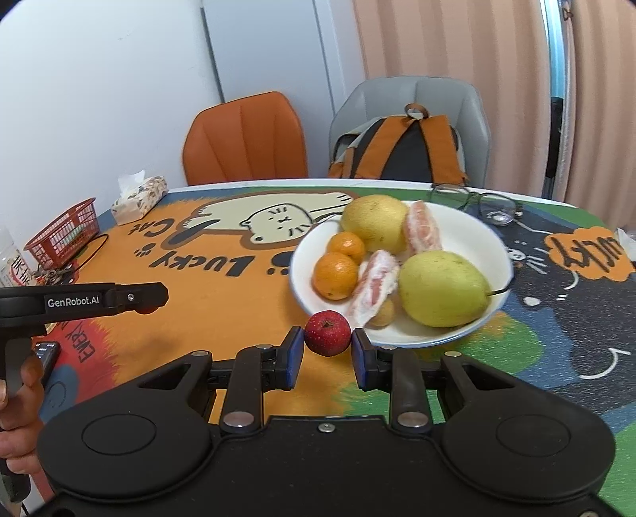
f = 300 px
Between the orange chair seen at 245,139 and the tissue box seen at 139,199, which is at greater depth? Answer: orange chair
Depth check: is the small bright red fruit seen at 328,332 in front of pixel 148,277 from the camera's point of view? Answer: Yes.
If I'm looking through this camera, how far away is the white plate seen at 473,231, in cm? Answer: 28.2
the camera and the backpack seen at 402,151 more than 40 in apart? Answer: No.
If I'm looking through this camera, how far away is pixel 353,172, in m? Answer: 0.708
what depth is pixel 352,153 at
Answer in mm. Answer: 728
